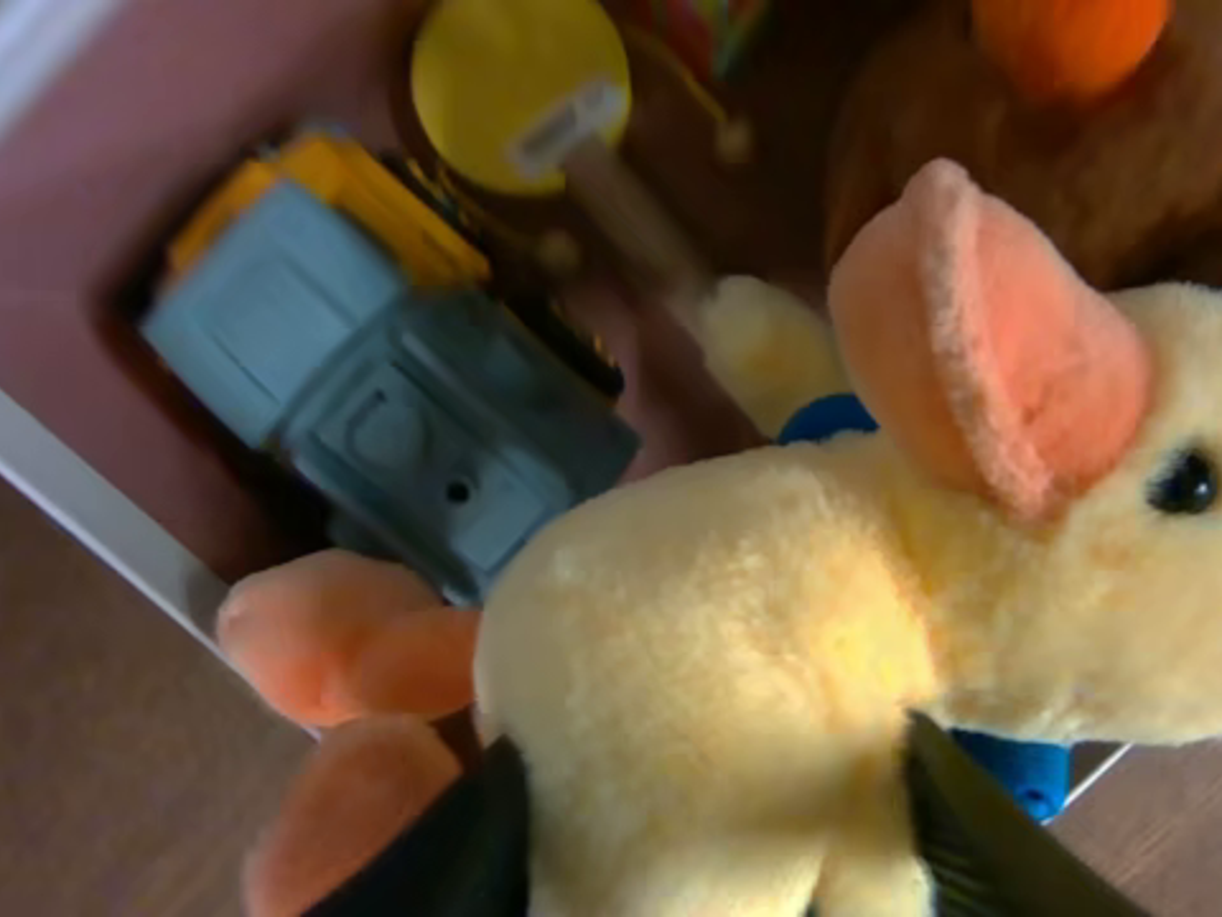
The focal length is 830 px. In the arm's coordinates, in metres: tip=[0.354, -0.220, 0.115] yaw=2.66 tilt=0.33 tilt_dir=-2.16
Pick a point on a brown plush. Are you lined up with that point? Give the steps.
Brown plush: pixel (1218, 179)
Spot straight below the gripper: (721, 753)
Offset right in the picture ≈ 0.064 m
Offset up in the picture ≈ 0.068 m
Picture right, in the arm's axes = (cos(yaw), sin(yaw)) = (cos(2.66), sin(2.66)) = (-0.886, 0.463)
Picture up, in the arm's axes = (-sin(yaw), cos(yaw)) = (-0.463, -0.886)
Move = offset right × picture right + offset up × picture up = 0.064 × (-0.886, 0.463) + 0.068 × (-0.463, -0.886) = (-0.088, -0.031) m
New position = tip + move = (0.354, -0.220) + (-0.088, -0.031) = (0.266, -0.251) m
Length of the move = √((-0.088)² + (-0.031)²) = 0.093 m
Lined up (within 0.02 m)? 0.093 ≥ 0.02, so no
